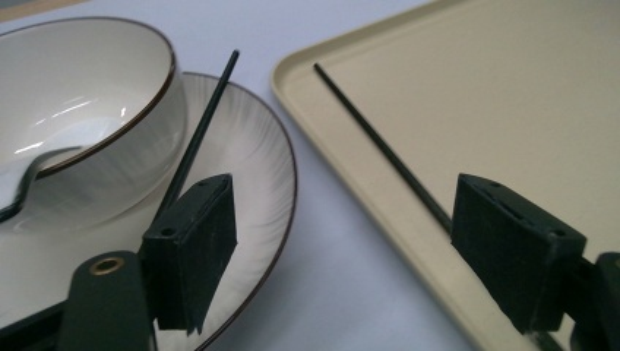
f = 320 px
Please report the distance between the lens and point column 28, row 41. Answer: Its depth is about 0.160 m.
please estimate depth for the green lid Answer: I don't see a green lid.
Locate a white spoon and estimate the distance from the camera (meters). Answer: column 27, row 180, 0.086 m
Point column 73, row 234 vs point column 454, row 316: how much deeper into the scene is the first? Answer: The gap is 0.030 m.
